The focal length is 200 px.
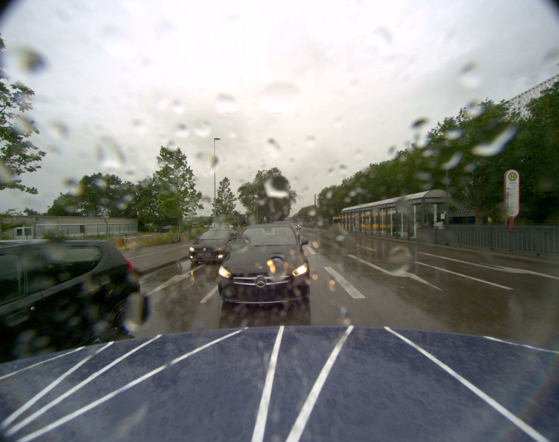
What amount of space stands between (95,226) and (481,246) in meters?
58.7

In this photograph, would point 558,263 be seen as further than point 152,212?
No

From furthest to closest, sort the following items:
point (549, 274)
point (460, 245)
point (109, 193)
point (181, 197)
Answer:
1. point (109, 193)
2. point (181, 197)
3. point (460, 245)
4. point (549, 274)

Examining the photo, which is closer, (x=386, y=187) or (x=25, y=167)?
(x=25, y=167)

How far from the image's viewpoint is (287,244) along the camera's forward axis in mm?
5701

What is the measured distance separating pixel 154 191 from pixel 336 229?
169 ft

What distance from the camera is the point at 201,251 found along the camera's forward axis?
7878mm

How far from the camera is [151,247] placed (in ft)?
45.5

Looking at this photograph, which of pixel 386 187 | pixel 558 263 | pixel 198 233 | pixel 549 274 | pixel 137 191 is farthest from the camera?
pixel 137 191

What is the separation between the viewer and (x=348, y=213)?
25.8 metres

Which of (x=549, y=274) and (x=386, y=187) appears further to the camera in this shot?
(x=386, y=187)

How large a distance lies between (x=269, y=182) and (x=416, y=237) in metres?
46.7

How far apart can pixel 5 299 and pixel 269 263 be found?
294 cm

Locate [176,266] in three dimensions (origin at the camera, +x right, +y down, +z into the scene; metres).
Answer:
(-4.37, 1.92, 8.72)

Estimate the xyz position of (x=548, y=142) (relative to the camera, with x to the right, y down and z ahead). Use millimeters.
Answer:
(27558, -7978, 20606)

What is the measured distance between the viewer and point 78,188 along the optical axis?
178 feet

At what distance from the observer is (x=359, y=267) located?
23.2 ft

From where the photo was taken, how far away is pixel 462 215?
211ft

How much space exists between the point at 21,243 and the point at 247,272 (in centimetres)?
2415

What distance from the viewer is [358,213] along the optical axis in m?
22.0

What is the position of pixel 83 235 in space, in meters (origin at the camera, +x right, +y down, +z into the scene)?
(-38.65, 2.86, 41.01)

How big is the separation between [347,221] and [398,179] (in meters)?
21.5

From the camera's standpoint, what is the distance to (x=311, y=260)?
872cm
